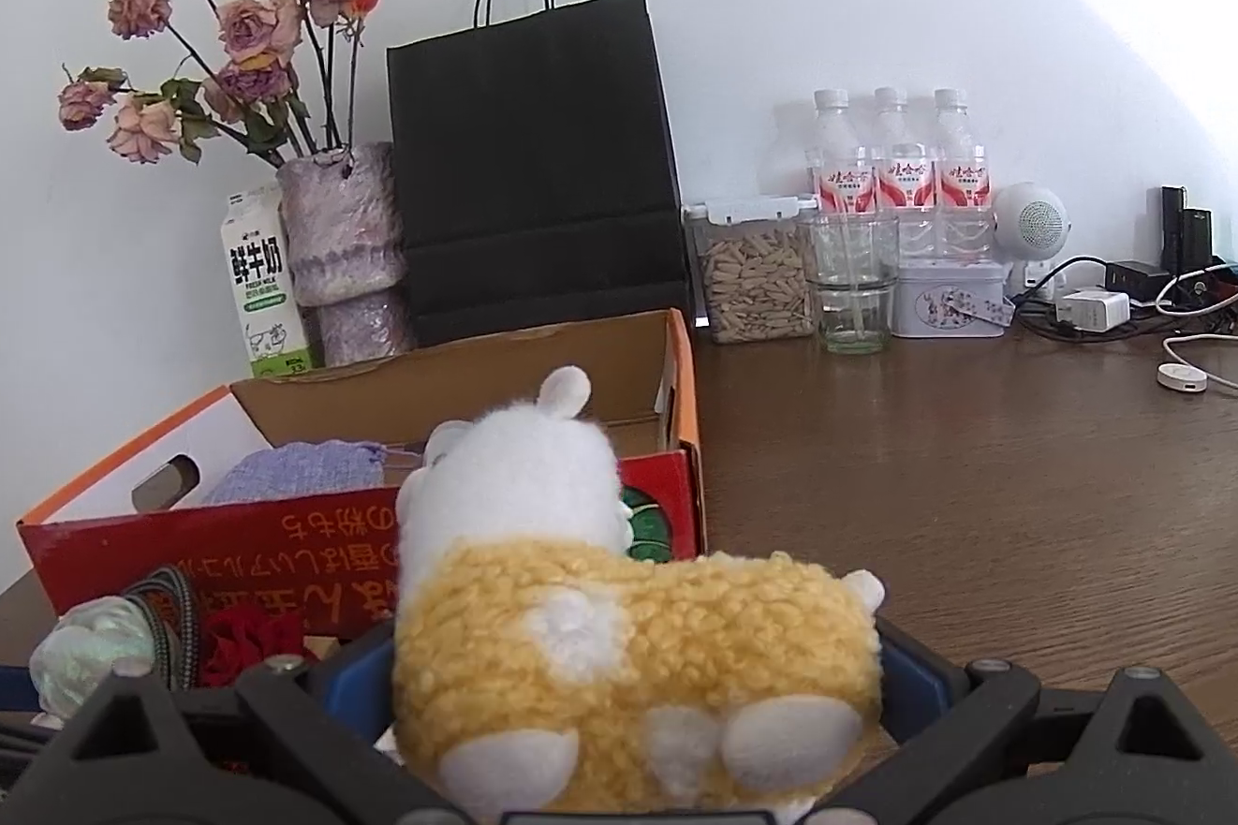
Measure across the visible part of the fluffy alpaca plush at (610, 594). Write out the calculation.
Actual size ≈ 8.7 cm
Edges: (398, 602), (874, 586)
Apparent size = sqrt((874 - 398)^2 + (602 - 586)^2) = 476 px
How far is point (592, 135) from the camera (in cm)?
54.9
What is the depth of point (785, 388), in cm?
48.2
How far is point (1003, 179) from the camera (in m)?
0.614
